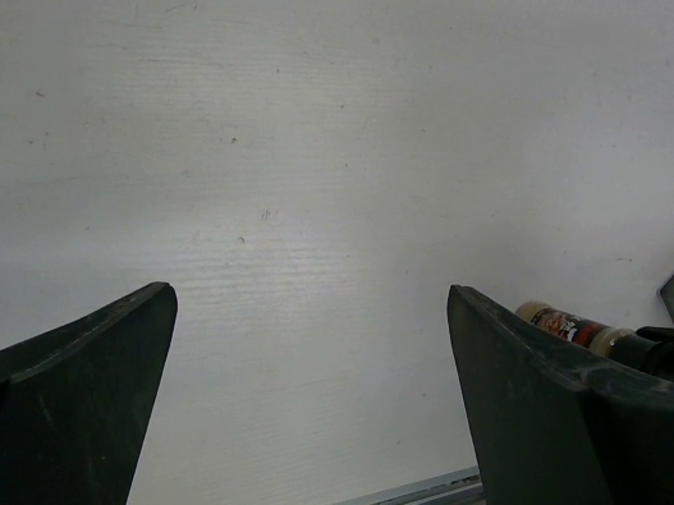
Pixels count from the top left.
Which has the larger depth value, point x=386, y=431 or point x=333, y=147?
[1] point x=333, y=147 [2] point x=386, y=431
Answer: [2]
Need to know if point x=409, y=504 is further from the camera than point x=462, y=15.
[1] Yes [2] No
Answer: [1]
Distance from camera: which is greater, point x=606, y=404 or point x=475, y=101?
[1] point x=606, y=404 [2] point x=475, y=101
Answer: [2]
I need the actual distance from point x=409, y=504 to point x=475, y=101, not the on-screen one.
[1] 70.7 cm [2] 29.3 cm [3] 45.5 cm [4] 18.9 cm
Answer: [2]
What distance separates point x=97, y=41 from the camera?
[1] 35.9 cm [2] 23.7 cm
Answer: [2]
